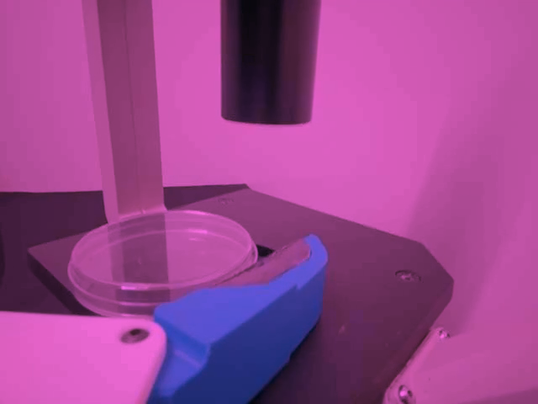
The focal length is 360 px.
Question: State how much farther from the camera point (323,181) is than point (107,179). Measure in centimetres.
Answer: 16.7 centimetres

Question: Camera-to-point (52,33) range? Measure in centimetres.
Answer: 64.8 centimetres

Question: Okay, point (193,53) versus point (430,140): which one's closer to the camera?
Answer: Point (430,140)

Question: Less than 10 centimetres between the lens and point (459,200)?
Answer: No

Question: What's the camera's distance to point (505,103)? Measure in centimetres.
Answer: 26.2 centimetres

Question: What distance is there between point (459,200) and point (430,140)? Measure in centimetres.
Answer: 5.5 centimetres

